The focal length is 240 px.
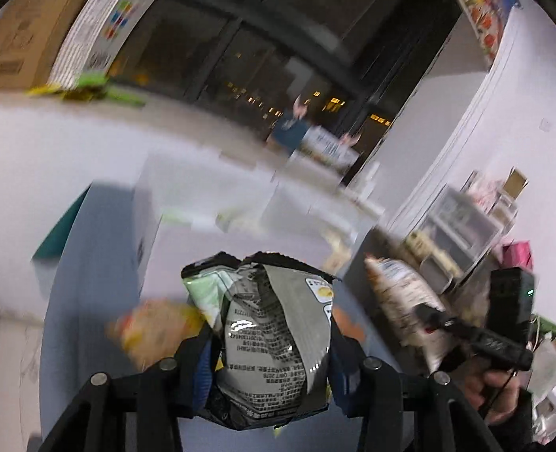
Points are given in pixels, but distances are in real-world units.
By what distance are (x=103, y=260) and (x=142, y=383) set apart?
0.924 ft

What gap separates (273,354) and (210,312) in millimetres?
32

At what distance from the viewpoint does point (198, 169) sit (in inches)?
16.14

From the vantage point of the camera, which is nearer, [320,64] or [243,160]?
[243,160]

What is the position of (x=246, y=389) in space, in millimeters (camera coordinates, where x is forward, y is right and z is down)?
(76, -12, 62)

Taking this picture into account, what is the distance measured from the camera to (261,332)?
0.301 ft

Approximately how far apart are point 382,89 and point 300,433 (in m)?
1.394

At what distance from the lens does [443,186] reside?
2.886 feet

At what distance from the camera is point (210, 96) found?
2.902 ft

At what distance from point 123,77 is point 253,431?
110.6 cm

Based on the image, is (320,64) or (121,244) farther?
(320,64)

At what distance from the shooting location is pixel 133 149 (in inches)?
15.33

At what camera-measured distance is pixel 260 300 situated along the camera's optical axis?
102 mm

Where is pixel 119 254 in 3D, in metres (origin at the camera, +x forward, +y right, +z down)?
(0.289, -0.223, 0.034)

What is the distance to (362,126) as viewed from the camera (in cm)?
113.9

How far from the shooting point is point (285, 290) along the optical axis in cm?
10.8

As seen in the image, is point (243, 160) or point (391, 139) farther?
point (391, 139)

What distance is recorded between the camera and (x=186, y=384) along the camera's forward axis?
62mm

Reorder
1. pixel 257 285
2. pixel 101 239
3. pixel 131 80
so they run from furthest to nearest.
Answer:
pixel 131 80 > pixel 101 239 > pixel 257 285

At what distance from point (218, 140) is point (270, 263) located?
0.519m

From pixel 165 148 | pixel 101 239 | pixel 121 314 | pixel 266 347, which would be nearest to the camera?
pixel 266 347

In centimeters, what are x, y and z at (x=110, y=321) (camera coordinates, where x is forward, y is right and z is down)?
(20.5, -18.5, 10.0)

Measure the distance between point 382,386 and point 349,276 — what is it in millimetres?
989
